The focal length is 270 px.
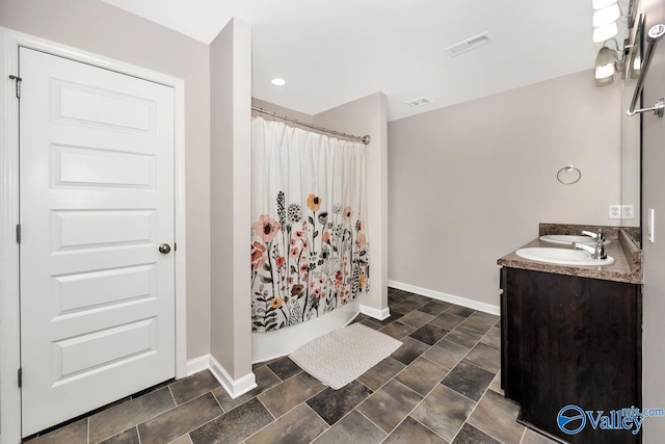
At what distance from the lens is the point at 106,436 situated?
1419mm

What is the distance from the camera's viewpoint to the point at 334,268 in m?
2.69

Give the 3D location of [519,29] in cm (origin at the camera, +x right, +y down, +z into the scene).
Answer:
(128, -131, 184)

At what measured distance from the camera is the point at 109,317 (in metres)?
1.63

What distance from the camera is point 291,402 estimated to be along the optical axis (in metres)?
1.68

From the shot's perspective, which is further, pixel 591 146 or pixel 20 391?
pixel 591 146

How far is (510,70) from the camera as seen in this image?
7.86ft

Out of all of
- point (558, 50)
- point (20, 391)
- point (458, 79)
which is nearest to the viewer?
point (20, 391)

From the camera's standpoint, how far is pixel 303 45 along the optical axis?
203cm

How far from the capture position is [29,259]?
4.61ft

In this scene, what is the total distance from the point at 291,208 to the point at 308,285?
28.2 inches

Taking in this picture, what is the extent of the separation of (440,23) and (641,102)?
1.18m

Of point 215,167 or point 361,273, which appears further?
point 361,273

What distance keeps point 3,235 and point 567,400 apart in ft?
9.70

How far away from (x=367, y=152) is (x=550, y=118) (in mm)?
1767

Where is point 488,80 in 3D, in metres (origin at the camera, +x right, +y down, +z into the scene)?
(1.51, -1.36, 2.60)

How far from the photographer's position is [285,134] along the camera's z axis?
2.26m

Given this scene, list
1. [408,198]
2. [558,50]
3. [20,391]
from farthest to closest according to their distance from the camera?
[408,198] → [558,50] → [20,391]

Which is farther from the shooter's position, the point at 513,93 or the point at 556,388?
the point at 513,93

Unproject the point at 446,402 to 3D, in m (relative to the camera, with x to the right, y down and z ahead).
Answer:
(0.71, 1.13, 1.67)

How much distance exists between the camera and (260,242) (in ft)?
6.88

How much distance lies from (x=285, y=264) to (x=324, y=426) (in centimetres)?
115

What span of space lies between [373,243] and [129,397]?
92.2 inches
